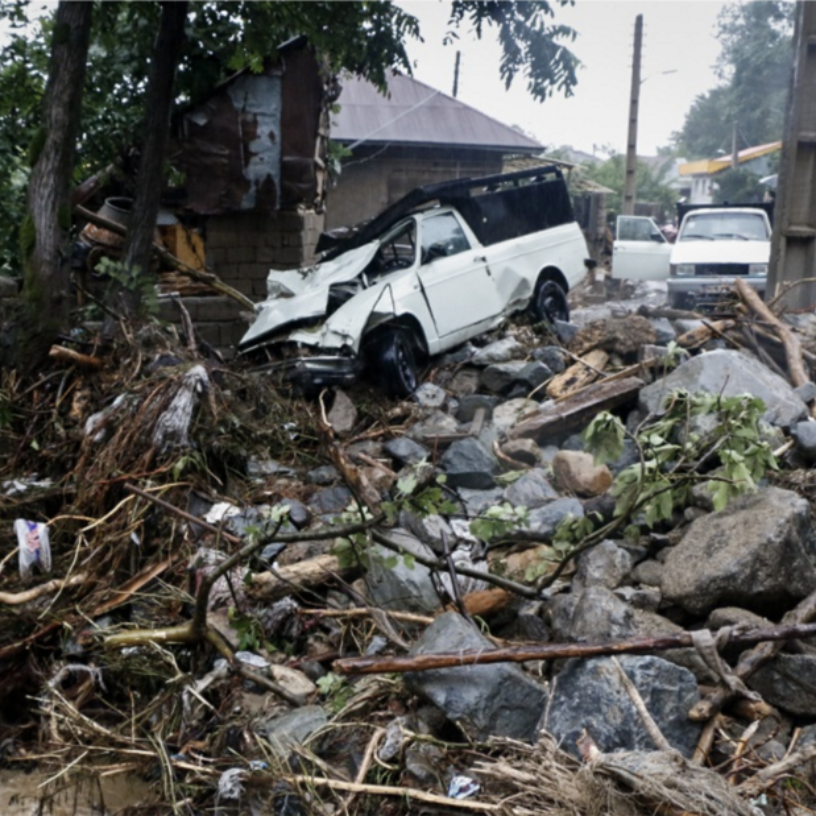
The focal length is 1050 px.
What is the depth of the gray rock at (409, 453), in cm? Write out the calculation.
Endpoints: (386, 441), (421, 462)
Physical span ≈ 27.8 cm
Span in pixels = sqrt((421 - 386)^2 + (462 - 441)^2) = 41 px
Distance from the camera = focal length * physical span / span in pixels = 1050 * 27.8 / 41 = 712.0 cm
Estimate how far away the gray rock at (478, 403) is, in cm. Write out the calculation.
Endpoints: (455, 412), (499, 402)
Physical span ≈ 34.9 cm
Span in pixels = sqrt((499 - 455)^2 + (412 - 402)^2) = 45 px
Distance from the camera = focal length * physical span / span in pixels = 1050 * 34.9 / 45 = 814.3 cm
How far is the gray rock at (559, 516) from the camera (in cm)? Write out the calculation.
Endpoints: (528, 527), (582, 503)
Physical span ≈ 30.1 cm
Span in pixels = sqrt((582 - 528)^2 + (527 - 503)^2) = 59 px
Distance from the camera = focal length * physical span / span in pixels = 1050 * 30.1 / 59 = 535.7 cm
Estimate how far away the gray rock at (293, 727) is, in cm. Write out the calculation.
Endpoints: (268, 741), (324, 708)
Physical span ≈ 26.9 cm
Span in pixels = sqrt((324 - 268)^2 + (741 - 708)^2) = 65 px
Distance from the camera = focal length * physical span / span in pixels = 1050 * 26.9 / 65 = 434.5 cm
